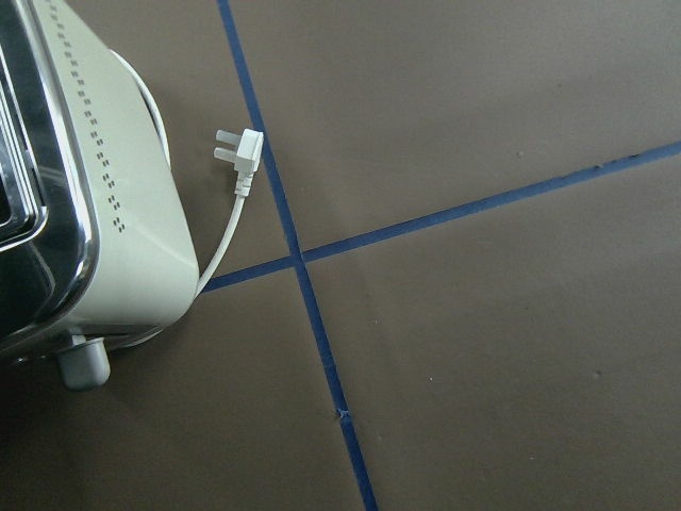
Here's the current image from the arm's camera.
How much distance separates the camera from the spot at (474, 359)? 401 mm
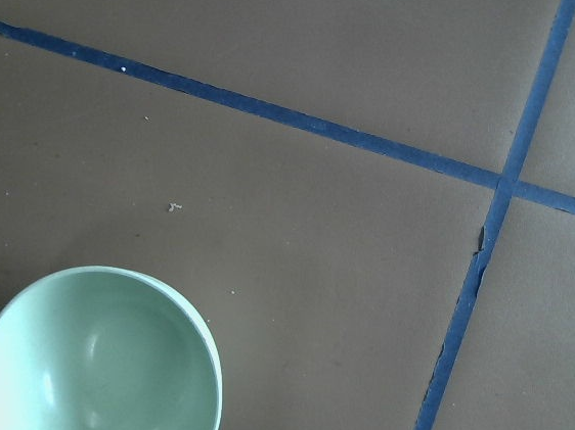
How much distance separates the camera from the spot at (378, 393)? 298 mm
